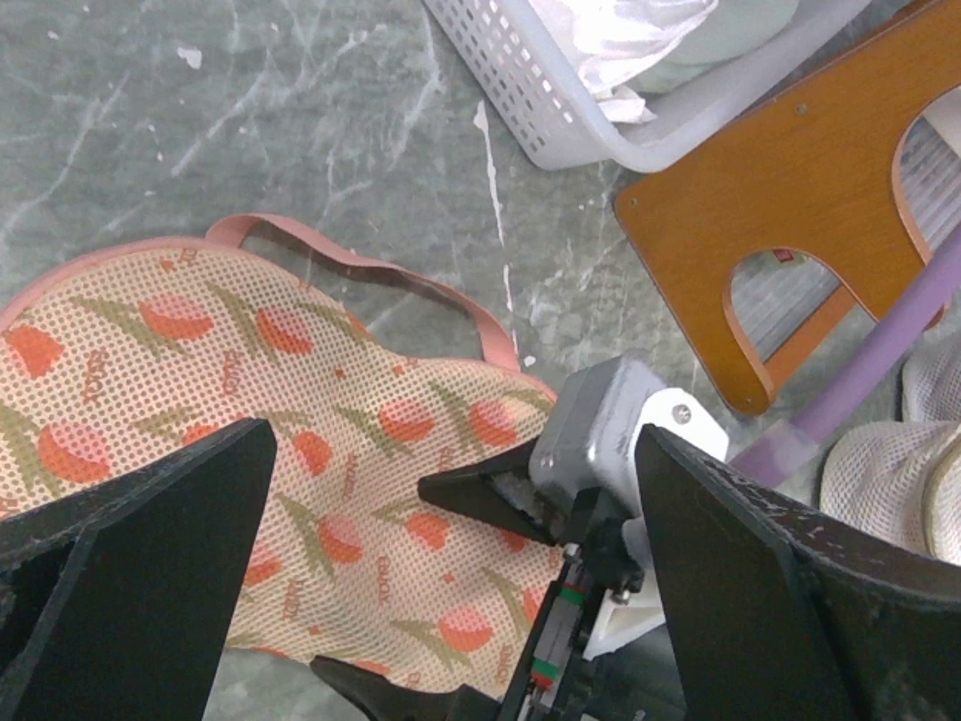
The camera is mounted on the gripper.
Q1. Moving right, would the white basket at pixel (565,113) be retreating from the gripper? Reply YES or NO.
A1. YES.

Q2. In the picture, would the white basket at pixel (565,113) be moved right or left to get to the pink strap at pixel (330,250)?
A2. left

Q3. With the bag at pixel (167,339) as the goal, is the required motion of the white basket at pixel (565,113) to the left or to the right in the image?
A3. left

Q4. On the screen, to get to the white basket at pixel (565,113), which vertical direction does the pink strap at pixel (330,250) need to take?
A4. up

